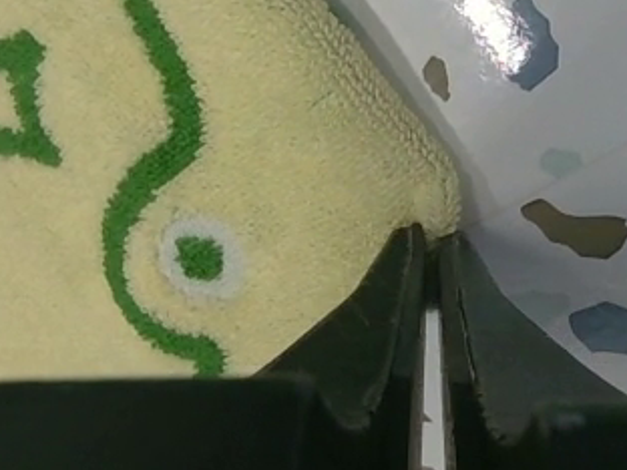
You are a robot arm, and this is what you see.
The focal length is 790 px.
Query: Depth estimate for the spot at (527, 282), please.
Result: About 149 mm.
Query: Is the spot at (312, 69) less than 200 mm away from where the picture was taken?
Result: Yes.
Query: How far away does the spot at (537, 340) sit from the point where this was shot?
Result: About 90 mm.
